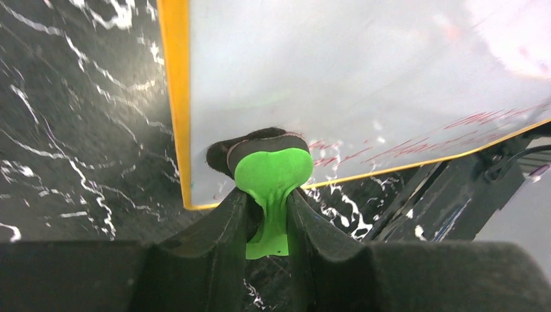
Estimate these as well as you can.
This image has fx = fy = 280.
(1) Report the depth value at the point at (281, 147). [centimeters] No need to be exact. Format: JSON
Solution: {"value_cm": 12}
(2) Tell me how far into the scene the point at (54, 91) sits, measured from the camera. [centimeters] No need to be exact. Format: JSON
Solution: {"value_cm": 20}
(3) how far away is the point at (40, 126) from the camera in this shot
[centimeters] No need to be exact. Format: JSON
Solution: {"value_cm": 20}
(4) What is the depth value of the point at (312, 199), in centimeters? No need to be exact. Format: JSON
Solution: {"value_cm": 29}
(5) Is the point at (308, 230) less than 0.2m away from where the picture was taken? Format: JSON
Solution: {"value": true}
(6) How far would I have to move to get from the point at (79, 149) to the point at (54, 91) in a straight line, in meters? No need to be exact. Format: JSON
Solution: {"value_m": 0.04}
